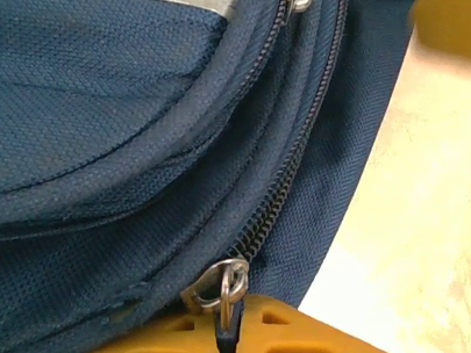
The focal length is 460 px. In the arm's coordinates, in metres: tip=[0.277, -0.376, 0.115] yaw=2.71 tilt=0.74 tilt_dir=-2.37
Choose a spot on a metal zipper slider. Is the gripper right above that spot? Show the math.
Metal zipper slider: at (228, 274)
Spot straight below the gripper: (150, 290)
Error right in the image ≈ -0.006 m (measured parallel to the ground, though from here the point appears right of the landing spot)
Error up in the image ≈ 0.009 m
Image right, in the arm's axes = (cos(yaw), sin(yaw)) = (cos(2.71), sin(2.71)) = (-0.908, 0.418)
Image up, in the arm's axes = (-sin(yaw), cos(yaw)) = (-0.418, -0.908)
Move = error right × image right + error up × image up = -0.006 × (-0.908, 0.418) + 0.009 × (-0.418, -0.908) = (0.002, -0.011) m
Goal = tip + move = (0.277, -0.376) + (0.002, -0.011) = (0.279, -0.387) m
Distance to move = √(0.002² + (-0.011)²) = 0.011 m
Lined up (within 0.02 m)? 0.011 < 0.02, so yes
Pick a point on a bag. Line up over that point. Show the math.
Bag: at (91, 123)
Spot straight below the gripper: (150, 290)
Error right in the image ≈ -0.030 m
Error up in the image ≈ 0.030 m
Image right, in the arm's axes = (cos(yaw), sin(yaw)) = (cos(2.71), sin(2.71)) = (-0.908, 0.418)
Image up, in the arm's axes = (-sin(yaw), cos(yaw)) = (-0.418, -0.908)
Move = error right × image right + error up × image up = -0.030 × (-0.908, 0.418) + 0.030 × (-0.418, -0.908) = (0.015, -0.040) m
Goal = tip + move = (0.277, -0.376) + (0.015, -0.040) = (0.292, -0.416) m
Distance to move = √(0.015² + (-0.040)²) = 0.043 m
Already lined up (within 0.02 m)? 0.043 ≥ 0.02, so no
